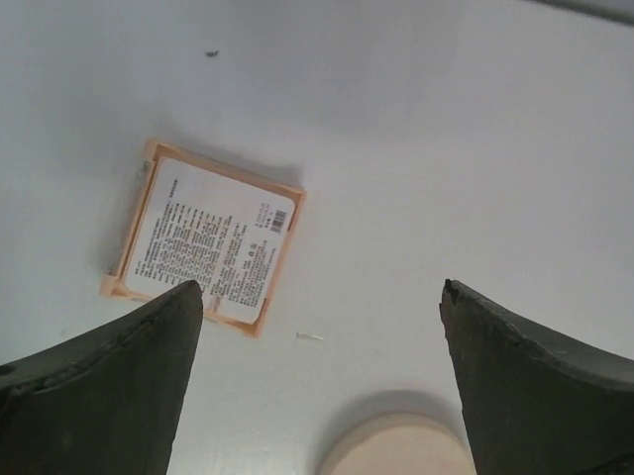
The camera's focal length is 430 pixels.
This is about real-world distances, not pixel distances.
What is the distance between the point at (270, 450) and the point at (283, 162), measured point to point?
Straight-line distance, the point at (270, 450) to the point at (283, 162): 13.9 cm.

How far is the point at (222, 272) from me, looking through this camera?
From the lens, the point at (222, 272) is about 18.5 cm away.

Could you estimate how far the point at (184, 437) is from the camera?
Measured from the camera, the point at (184, 437) is 19.9 cm away.

